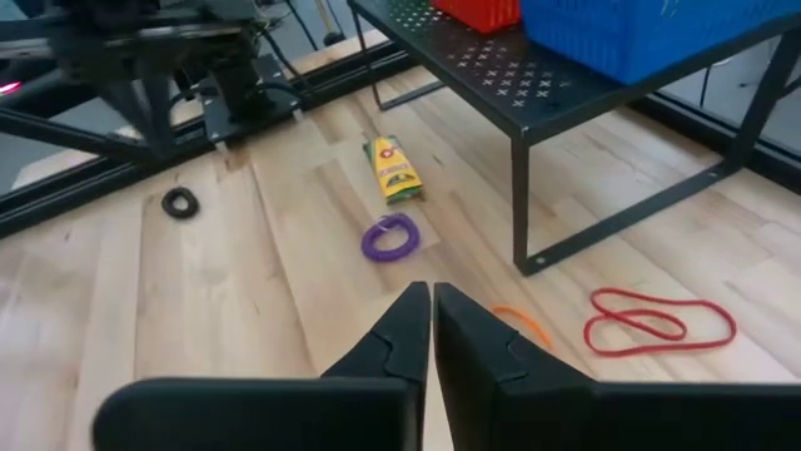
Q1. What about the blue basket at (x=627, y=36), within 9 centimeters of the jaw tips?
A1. No

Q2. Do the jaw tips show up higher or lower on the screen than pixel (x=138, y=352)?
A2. Higher

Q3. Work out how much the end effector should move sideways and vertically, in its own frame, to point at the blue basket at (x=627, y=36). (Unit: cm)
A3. 10.1 to the right, 7.4 up

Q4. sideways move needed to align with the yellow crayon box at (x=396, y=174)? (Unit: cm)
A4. 1.2 to the left

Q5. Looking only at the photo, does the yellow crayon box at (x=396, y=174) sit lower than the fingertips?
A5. No

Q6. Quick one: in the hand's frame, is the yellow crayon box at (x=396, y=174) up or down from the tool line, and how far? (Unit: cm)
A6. 3.6 down

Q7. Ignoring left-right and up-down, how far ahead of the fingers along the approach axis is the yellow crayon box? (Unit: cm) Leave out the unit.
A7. 29.6

